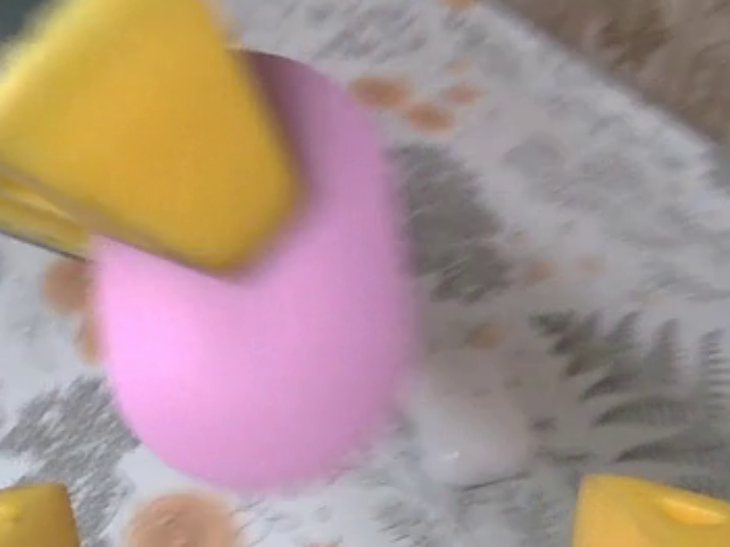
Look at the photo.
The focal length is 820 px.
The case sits 3 cm from the gripper's fingertips.
